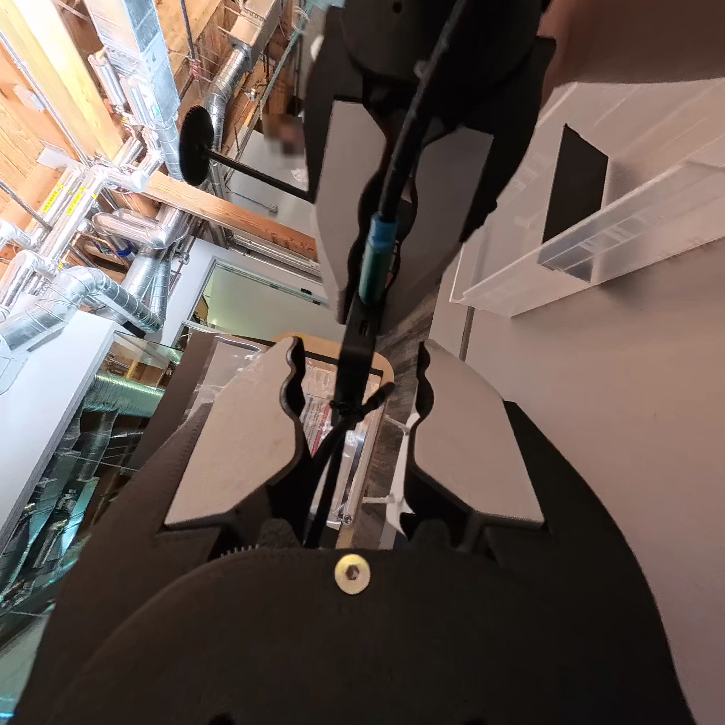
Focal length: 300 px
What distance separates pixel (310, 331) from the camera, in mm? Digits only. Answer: 4714
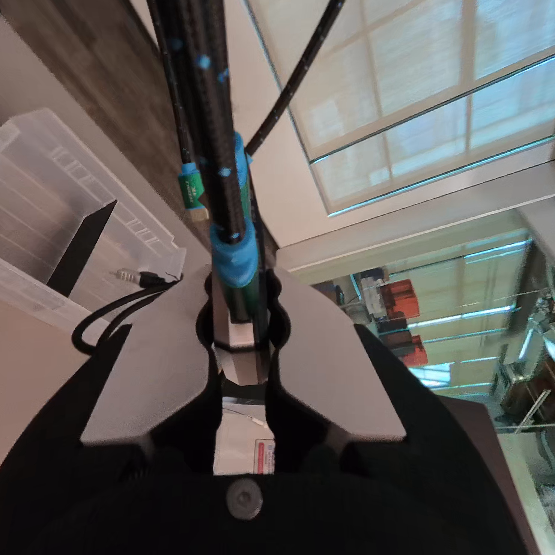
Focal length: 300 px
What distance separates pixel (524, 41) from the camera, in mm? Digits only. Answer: 2479
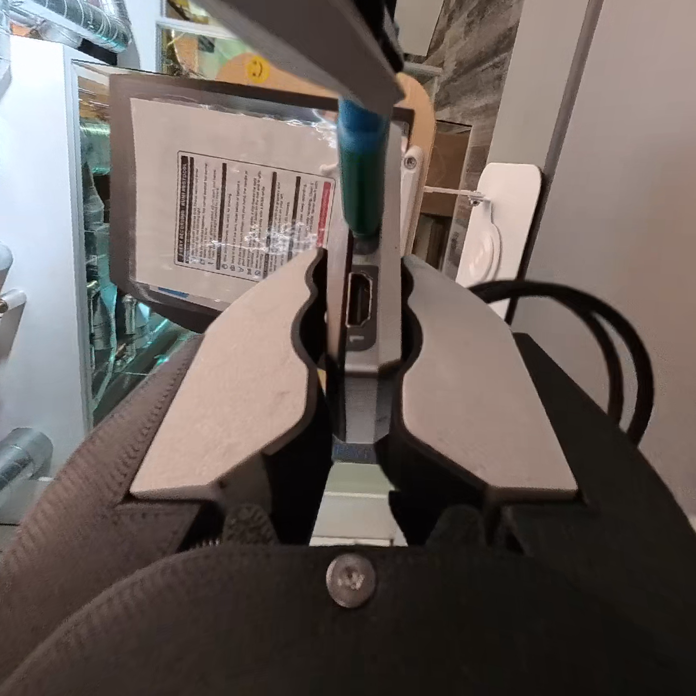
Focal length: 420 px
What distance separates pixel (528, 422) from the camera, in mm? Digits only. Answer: 75
